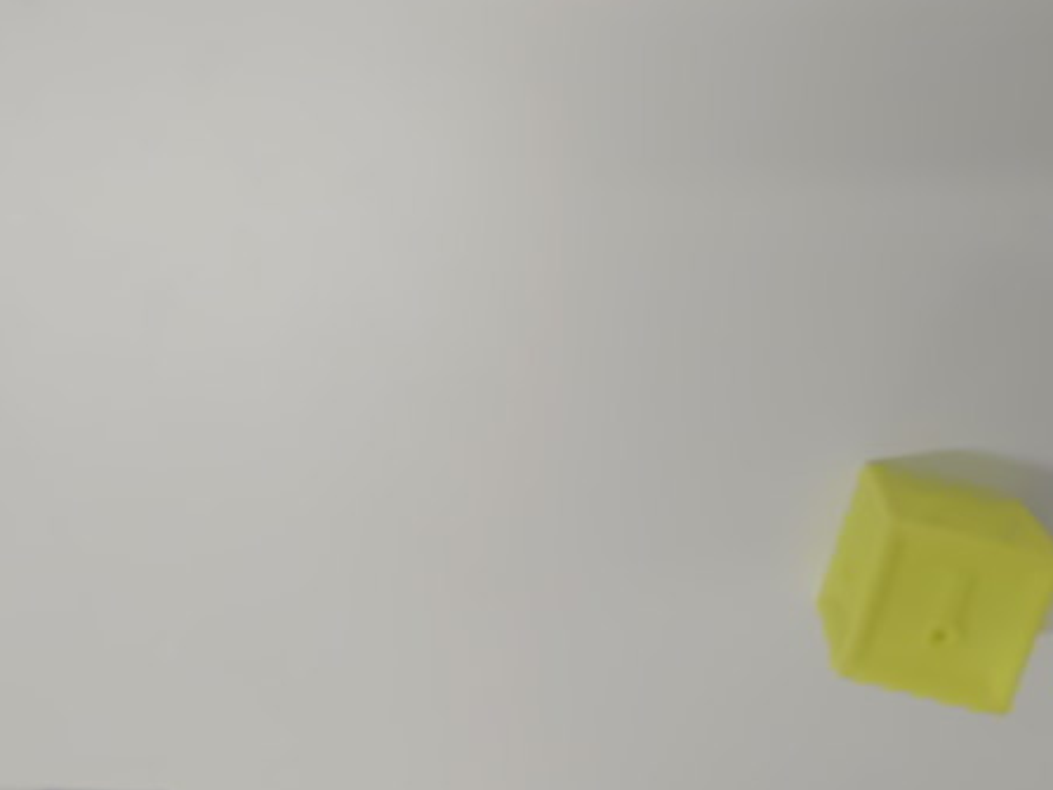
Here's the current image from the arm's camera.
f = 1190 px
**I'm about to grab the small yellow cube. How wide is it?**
67mm

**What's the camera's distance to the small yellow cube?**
352mm

